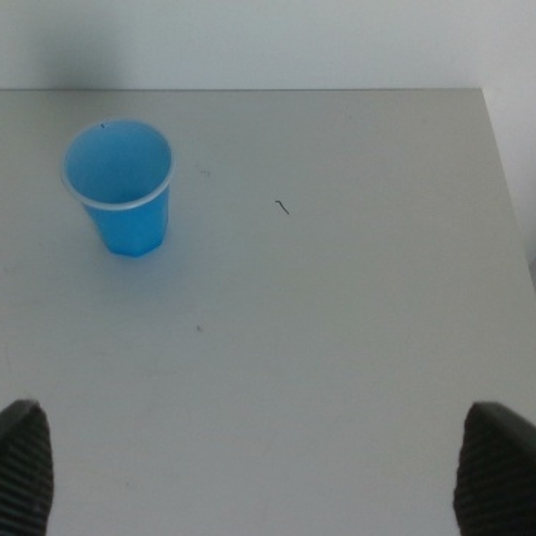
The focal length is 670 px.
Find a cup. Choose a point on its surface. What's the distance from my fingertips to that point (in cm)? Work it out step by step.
Where the fingertips would meet: pixel (253, 453), depth ≈ 11.9 cm
Cup: pixel (118, 158), depth ≈ 45.5 cm
Forward = object depth − fingertip depth = 45.5 − 11.9 = 33.6 cm
Right of the fingertips ≈ -7.1 cm
Down from the fingertips ≈ -10.8 cm
Straight-line distance = √(forward² + right² + down²) = √(33.6² + (-7.1)² + (-10.8)²) = 36.0 cm
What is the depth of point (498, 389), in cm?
41.9
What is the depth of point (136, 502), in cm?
38.7
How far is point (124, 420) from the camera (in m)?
0.412
